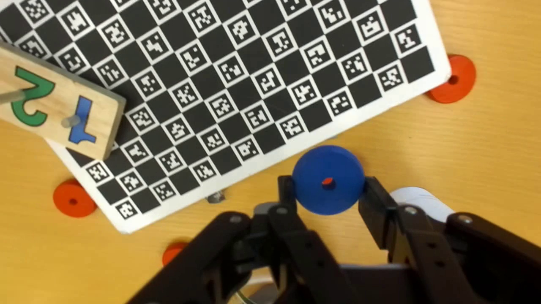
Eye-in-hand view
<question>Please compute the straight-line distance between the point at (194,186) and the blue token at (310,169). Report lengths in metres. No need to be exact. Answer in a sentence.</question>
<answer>The direct distance between the point at (194,186) and the blue token at (310,169) works out to 0.13 m.</answer>
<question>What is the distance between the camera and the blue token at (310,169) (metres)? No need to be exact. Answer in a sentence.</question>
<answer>The distance from the camera to the blue token at (310,169) comes out to 0.17 m.</answer>
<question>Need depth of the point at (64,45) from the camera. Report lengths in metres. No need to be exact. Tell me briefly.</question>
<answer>The point at (64,45) is at a depth of 0.22 m.</answer>
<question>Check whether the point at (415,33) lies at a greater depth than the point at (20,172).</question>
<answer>No</answer>
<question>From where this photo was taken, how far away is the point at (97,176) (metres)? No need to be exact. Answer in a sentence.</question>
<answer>Along the camera's viewing axis, the point at (97,176) is 0.26 m out.</answer>
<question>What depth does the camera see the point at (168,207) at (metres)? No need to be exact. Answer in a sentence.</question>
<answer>The camera sees the point at (168,207) at a depth of 0.27 m.</answer>
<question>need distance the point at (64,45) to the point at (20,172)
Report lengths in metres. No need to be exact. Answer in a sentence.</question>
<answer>In the real scene, the point at (64,45) and the point at (20,172) are separated by 0.13 m, point to point.</answer>
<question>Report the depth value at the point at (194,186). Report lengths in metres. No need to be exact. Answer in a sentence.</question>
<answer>The point at (194,186) appears at a camera distance of 0.26 m.</answer>
